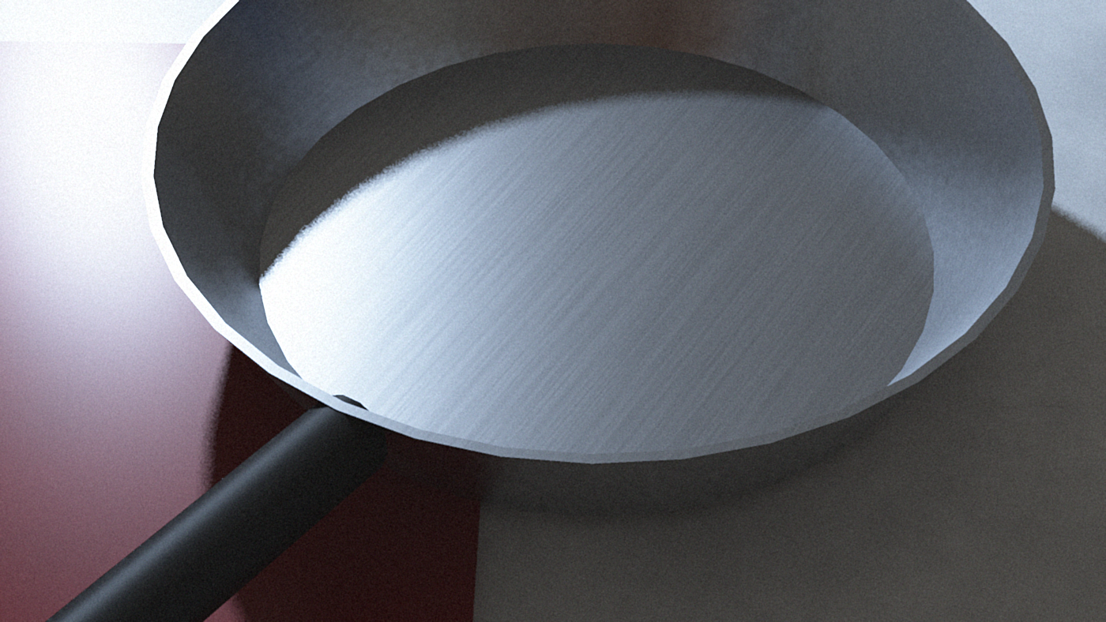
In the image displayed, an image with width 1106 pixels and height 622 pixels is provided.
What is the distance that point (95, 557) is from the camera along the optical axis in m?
0.597

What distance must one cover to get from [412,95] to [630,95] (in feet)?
0.212

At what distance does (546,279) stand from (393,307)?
1.68 inches

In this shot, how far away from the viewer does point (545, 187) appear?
69.2 centimetres

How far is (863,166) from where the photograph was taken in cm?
69.8

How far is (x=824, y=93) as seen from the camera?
718 mm

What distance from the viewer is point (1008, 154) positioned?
0.654 meters

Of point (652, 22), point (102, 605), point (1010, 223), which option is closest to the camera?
point (102, 605)

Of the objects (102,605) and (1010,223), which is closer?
(102,605)

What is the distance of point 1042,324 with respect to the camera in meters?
0.659

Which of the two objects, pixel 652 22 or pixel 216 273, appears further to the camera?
pixel 652 22

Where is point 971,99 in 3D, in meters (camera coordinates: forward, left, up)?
(0.676, -0.116, 0.059)

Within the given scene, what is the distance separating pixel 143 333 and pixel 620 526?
0.144 meters

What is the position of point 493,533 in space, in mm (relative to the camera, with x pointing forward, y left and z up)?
(606, 15, -55)

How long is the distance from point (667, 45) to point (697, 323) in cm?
12.1

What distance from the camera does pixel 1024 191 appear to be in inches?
25.07

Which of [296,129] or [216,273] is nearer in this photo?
[216,273]

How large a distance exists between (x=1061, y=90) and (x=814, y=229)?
10.7 centimetres

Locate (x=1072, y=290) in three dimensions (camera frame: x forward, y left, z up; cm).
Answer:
(66.9, -14.3, 0.6)

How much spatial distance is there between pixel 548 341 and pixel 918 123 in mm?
130

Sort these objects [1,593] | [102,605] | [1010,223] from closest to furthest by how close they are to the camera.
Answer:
[102,605]
[1,593]
[1010,223]

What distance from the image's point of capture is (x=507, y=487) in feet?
1.927

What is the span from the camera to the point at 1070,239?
68.4cm
